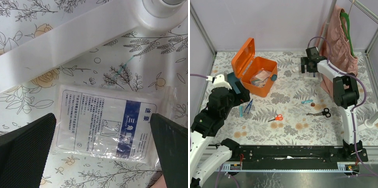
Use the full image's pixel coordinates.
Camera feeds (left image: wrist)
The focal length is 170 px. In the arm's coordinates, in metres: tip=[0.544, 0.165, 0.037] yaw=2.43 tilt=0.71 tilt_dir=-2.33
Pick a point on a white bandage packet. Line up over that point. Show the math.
White bandage packet: at (108, 125)
Spot straight below the gripper: (102, 114)
Offset right in the image ≈ 0.006 m
Offset up in the image ≈ -0.011 m
Image right, in the arm's axes = (cos(yaw), sin(yaw)) = (cos(2.43), sin(2.43)) = (-0.757, 0.653)
Image up, in the arm's axes = (-sin(yaw), cos(yaw)) = (-0.653, -0.757)
Move = offset right × image right + offset up × image up = 0.006 × (-0.757, 0.653) + (-0.011) × (-0.653, -0.757) = (0.003, 0.012) m
Target = tip + move = (0.544, 0.165) + (0.003, 0.012) = (0.547, 0.177) m
Distance to move = √(0.003² + 0.012²) = 0.012 m
Lined up before the move (within 0.02 m)? 0.012 < 0.02, so yes
